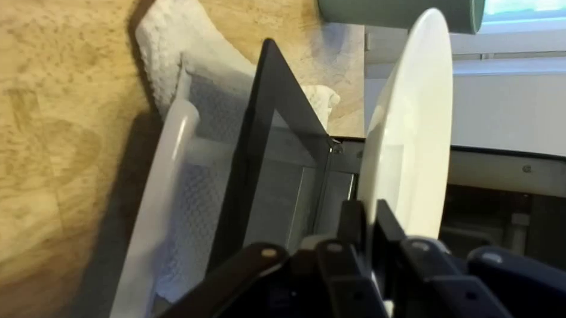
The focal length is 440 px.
i need the depth for the white cloth at pixel (x=181, y=24)
0.224 m.
What's the distance from my viewpoint to the spot at (x=234, y=119)?
Depth: 0.270 m.
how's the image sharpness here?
a bit soft and blurry
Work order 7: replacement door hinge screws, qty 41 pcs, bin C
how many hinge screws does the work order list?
The work order lists 41 pcs of hinge screws.
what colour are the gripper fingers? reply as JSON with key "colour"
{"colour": "black"}
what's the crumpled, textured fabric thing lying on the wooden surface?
It looks like a cloth or towel.
Can you estimate how far the spot at (x=234, y=119) is from the white cloth at pixel (x=181, y=24)?
The distance is about 0.067 m.
